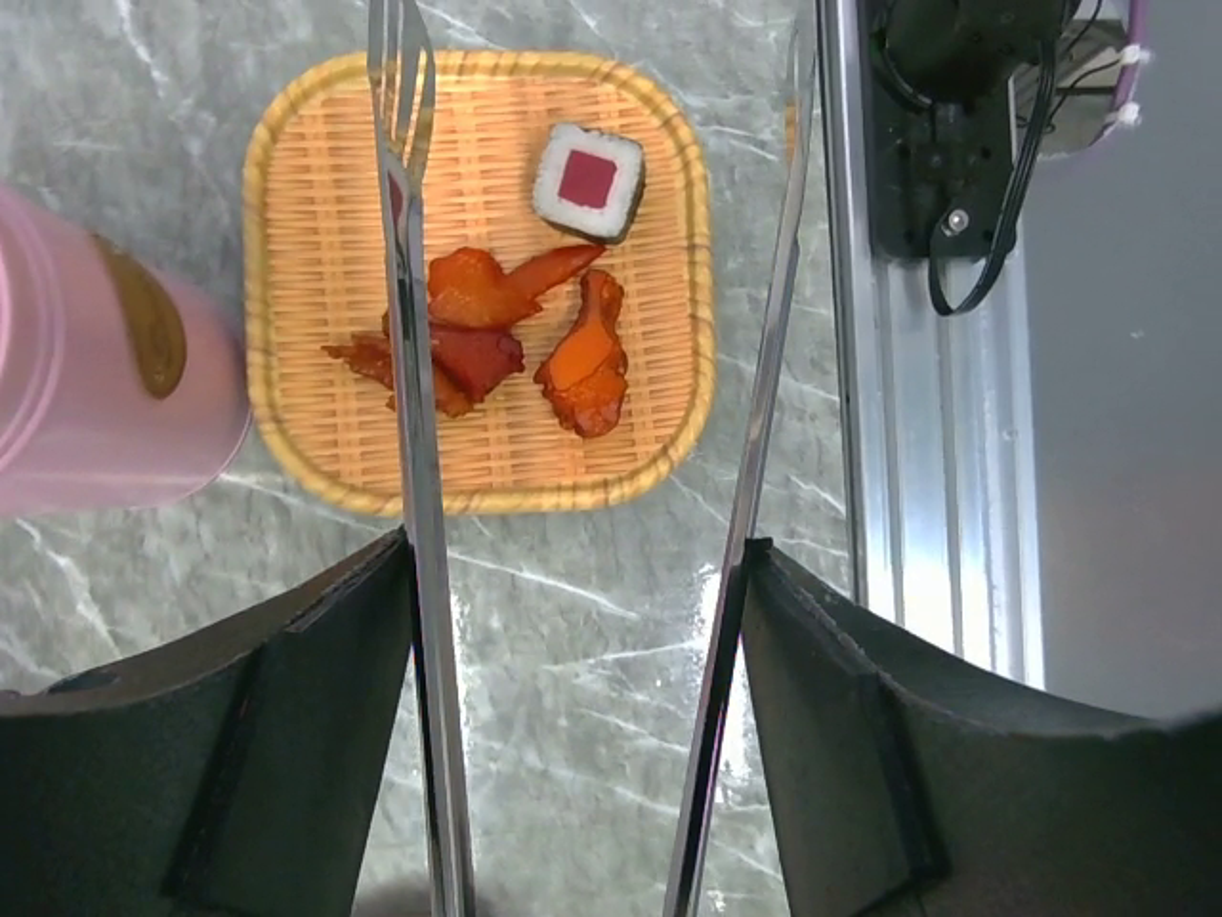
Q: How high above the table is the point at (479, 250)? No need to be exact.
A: The point at (479, 250) is 2 centimeters above the table.
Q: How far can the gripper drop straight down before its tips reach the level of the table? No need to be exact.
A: To bring its tips level with the table, the hand must descend 20 centimeters.
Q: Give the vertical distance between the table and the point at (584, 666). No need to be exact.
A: Measured up from the table, the point at (584, 666) is at 0 centimeters.
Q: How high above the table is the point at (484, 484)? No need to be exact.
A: Relative to the table, the height of the point at (484, 484) is 2 centimeters.
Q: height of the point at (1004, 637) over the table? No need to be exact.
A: Relative to the table, the height of the point at (1004, 637) is 0 centimeters.
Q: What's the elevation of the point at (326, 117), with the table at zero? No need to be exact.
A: The point at (326, 117) is 2 centimeters above the table.
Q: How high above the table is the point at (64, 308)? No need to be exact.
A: The point at (64, 308) is 13 centimeters above the table.
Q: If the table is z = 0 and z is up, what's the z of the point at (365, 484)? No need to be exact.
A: Measured up from the table, the point at (365, 484) is at 2 centimeters.
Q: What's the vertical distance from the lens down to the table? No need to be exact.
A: The camera is 35 centimeters above the table.
